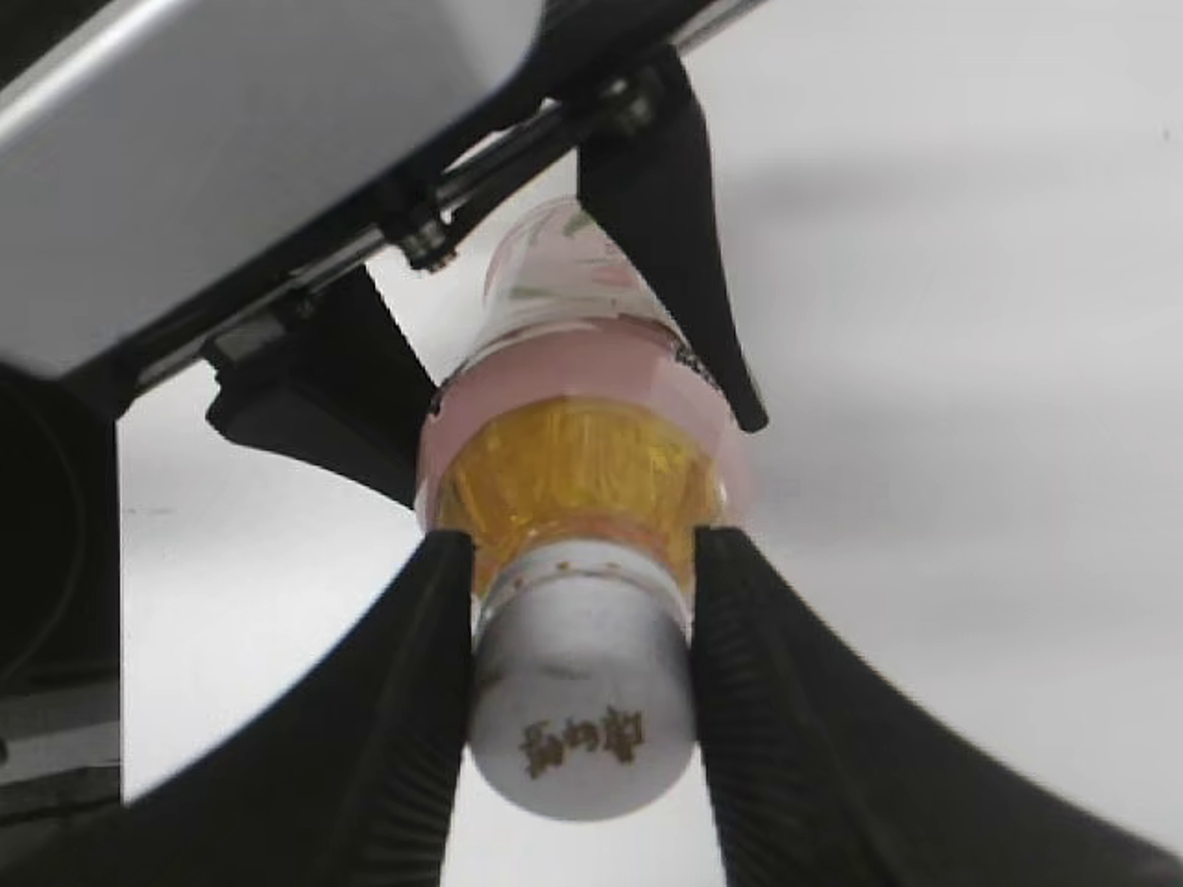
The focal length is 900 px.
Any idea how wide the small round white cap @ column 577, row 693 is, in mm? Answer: ~25 millimetres
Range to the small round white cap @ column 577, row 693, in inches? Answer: ~4.0 inches
